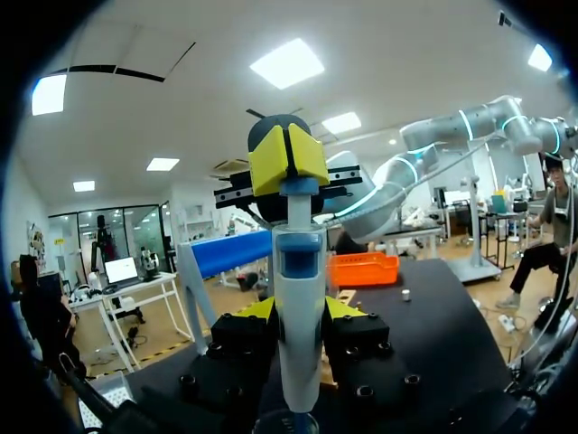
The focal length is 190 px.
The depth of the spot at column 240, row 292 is 3025 millimetres.
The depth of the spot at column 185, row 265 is 288 millimetres.
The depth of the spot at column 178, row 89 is 1388 millimetres.
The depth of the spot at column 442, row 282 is 486 millimetres.
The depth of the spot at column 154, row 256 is 1447 millimetres.
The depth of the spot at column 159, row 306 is 2431 millimetres.
